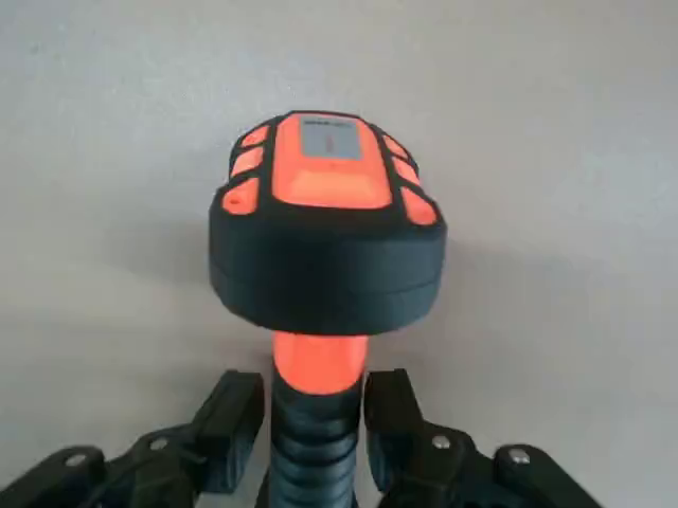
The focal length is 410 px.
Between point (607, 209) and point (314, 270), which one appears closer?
point (314, 270)

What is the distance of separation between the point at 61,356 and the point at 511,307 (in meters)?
0.219

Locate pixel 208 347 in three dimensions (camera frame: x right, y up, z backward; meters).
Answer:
(-0.065, -0.043, -0.197)

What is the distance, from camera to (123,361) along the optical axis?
19.5 centimetres

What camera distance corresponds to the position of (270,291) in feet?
0.314

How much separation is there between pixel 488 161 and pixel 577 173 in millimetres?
45

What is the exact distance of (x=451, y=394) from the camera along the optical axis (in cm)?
21.2

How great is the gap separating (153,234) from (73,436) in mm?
110

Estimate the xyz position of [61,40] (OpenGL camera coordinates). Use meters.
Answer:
(-0.116, 0.090, -0.168)

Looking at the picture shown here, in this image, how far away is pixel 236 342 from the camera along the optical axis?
0.648 feet

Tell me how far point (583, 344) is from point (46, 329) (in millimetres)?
265

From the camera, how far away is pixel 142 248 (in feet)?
0.610

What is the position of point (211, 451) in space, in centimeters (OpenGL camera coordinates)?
(-3.3, -4.8, -10.1)

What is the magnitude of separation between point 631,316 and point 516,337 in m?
0.063

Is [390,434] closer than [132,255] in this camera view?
Yes

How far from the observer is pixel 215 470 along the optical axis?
0.102 meters

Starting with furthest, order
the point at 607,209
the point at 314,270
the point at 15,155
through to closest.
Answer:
1. the point at 607,209
2. the point at 15,155
3. the point at 314,270

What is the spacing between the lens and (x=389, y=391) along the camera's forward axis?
12.2cm

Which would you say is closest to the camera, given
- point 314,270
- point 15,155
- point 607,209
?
point 314,270

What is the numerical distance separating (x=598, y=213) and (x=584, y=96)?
0.056 m

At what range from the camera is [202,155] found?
0.181 metres

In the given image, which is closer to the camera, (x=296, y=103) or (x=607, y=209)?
(x=296, y=103)

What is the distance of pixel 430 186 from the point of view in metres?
0.191
